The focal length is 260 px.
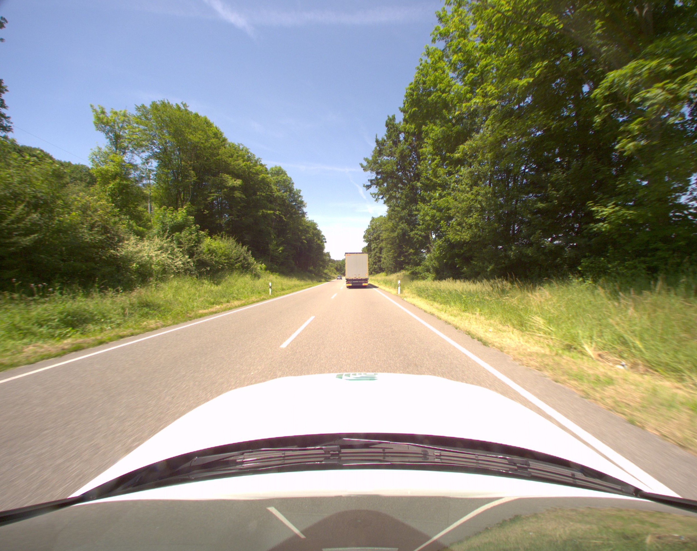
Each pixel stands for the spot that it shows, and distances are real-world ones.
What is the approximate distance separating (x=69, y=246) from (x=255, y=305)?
26.0 ft

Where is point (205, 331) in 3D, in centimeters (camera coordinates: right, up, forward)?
(-417, -161, 733)

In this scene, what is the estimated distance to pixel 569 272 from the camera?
10654 millimetres

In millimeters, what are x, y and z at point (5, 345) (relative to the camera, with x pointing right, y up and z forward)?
(-8405, -1689, 6294)

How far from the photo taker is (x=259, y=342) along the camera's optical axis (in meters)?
6.05

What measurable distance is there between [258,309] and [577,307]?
1193 centimetres

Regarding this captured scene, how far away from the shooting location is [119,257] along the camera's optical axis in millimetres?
14617

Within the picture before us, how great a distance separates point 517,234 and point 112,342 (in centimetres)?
1571

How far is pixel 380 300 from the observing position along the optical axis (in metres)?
15.1

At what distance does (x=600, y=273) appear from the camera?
9.43m

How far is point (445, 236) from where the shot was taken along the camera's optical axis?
61.5 feet

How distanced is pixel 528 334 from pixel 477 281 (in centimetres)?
736

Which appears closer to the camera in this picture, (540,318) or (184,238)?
(540,318)

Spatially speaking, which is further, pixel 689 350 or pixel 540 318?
pixel 540 318

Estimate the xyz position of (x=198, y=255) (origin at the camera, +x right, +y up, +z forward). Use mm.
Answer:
(-11879, 1372, 19952)

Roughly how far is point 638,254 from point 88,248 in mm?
22258

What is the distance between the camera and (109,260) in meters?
14.9

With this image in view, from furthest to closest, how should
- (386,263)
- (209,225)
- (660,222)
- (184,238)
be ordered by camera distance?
(386,263), (209,225), (184,238), (660,222)

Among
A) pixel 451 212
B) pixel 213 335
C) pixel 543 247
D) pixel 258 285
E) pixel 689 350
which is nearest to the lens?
pixel 689 350

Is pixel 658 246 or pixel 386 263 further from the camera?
pixel 386 263

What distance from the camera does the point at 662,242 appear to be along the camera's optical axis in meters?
8.24

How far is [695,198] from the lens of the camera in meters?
8.32

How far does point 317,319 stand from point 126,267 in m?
13.3
